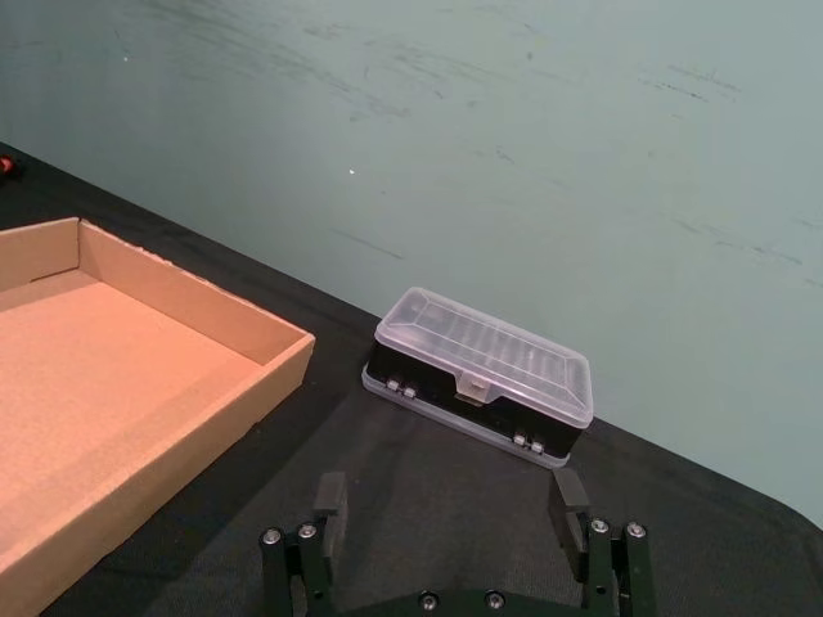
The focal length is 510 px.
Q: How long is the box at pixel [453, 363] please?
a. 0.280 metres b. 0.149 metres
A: b.
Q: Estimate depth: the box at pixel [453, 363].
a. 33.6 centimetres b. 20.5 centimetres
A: a.
